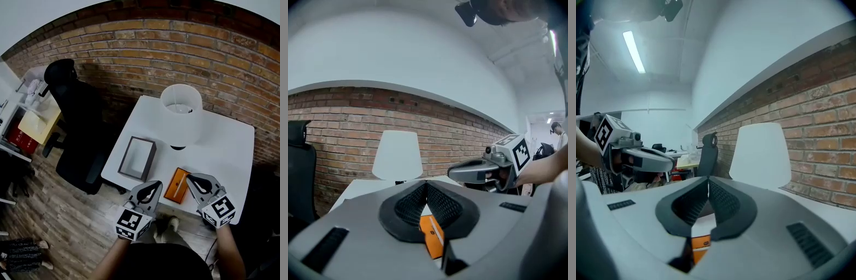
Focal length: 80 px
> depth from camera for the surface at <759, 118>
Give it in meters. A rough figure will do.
Estimated at 0.6 m.
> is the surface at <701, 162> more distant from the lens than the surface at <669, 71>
no
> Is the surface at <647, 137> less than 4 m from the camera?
yes
